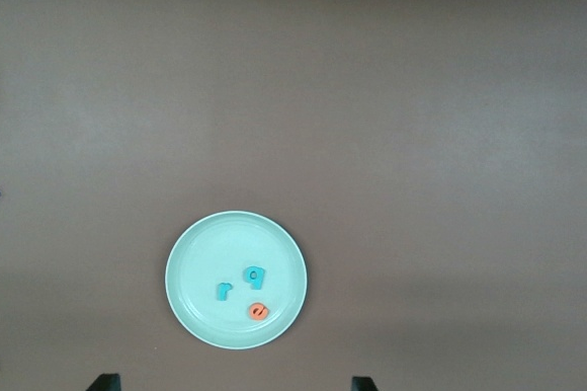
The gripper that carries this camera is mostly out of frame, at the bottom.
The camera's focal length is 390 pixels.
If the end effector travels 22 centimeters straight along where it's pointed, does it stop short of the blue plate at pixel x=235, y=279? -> Yes.
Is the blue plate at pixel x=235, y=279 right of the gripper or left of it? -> left
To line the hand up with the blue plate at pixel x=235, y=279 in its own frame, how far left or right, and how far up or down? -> 2.9 centimeters to the left and 4.0 centimeters down.
